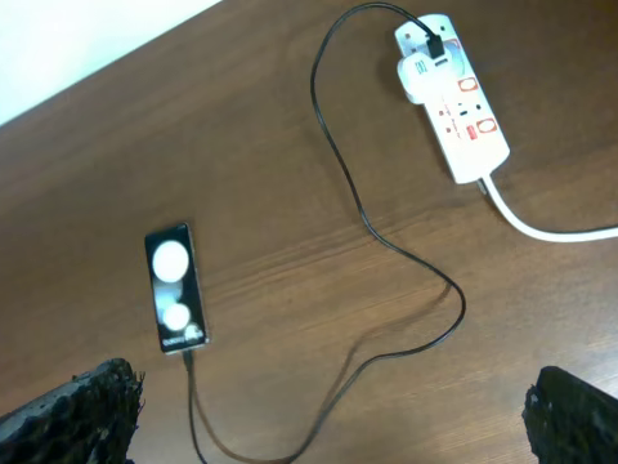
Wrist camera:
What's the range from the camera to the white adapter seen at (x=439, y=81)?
46.1 centimetres.
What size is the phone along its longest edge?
16.3 centimetres.
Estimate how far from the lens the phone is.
56.9 centimetres.
